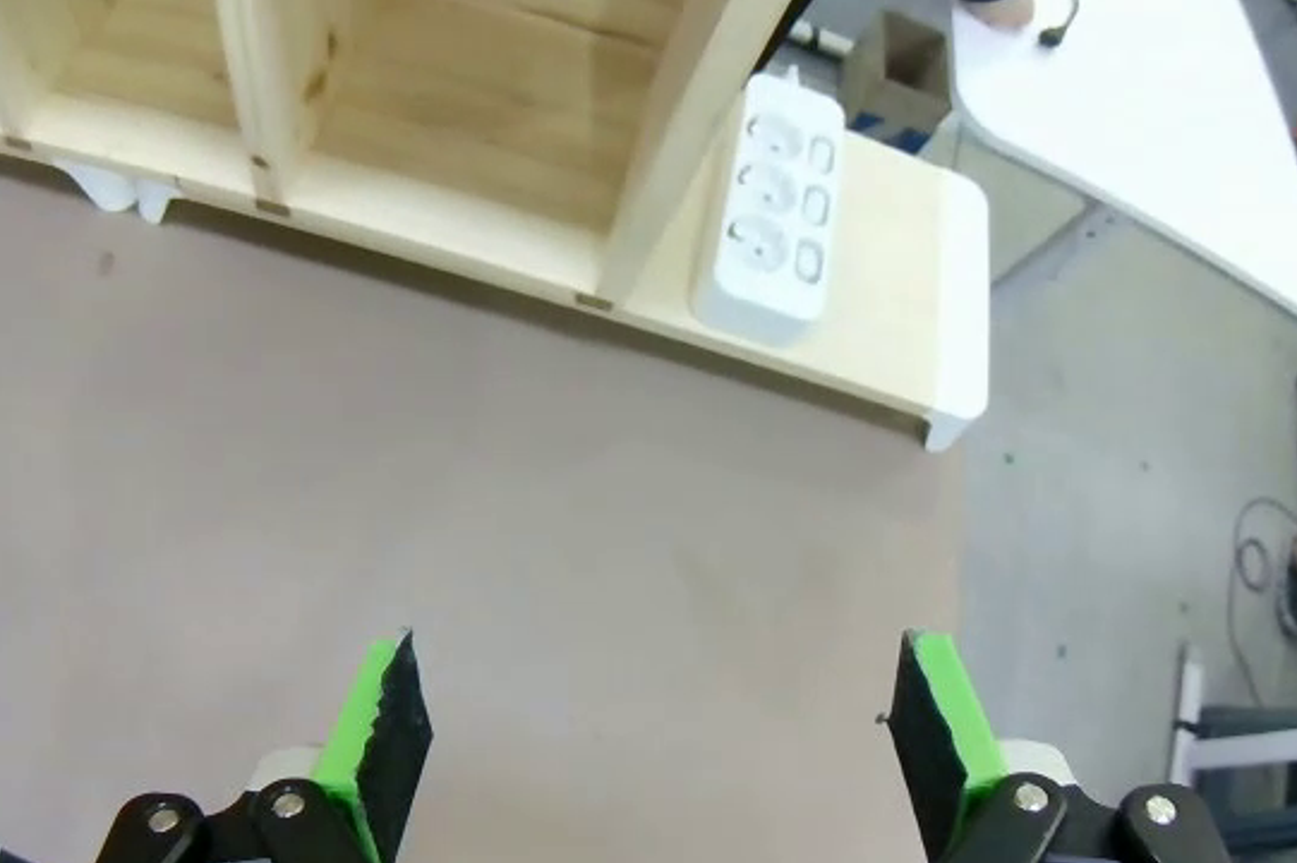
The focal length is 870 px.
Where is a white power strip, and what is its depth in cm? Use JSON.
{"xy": [780, 216], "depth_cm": 50.1}
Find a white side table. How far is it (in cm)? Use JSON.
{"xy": [1149, 82], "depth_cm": 86.8}
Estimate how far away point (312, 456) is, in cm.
47.3
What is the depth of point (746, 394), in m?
0.557
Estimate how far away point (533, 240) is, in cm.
47.3
